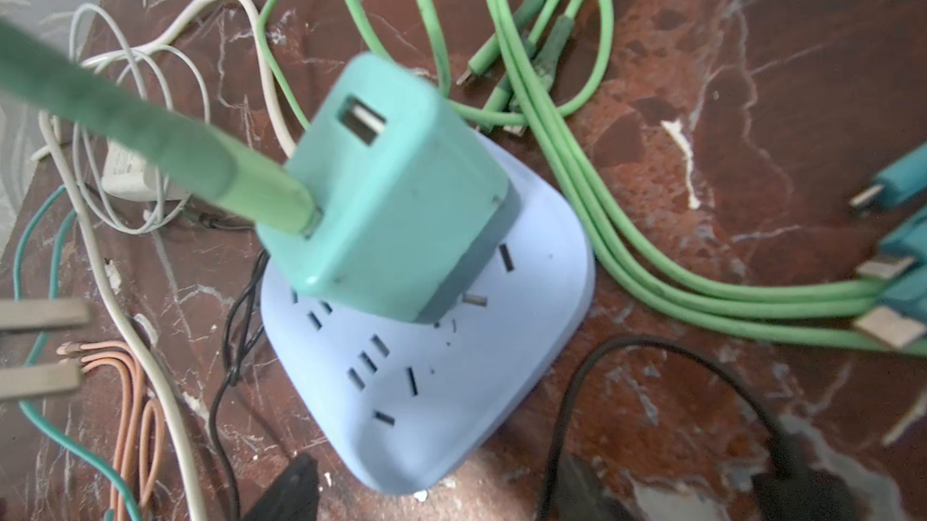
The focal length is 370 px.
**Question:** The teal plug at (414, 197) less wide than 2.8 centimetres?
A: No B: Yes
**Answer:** A

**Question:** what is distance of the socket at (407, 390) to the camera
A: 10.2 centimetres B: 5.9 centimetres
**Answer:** A

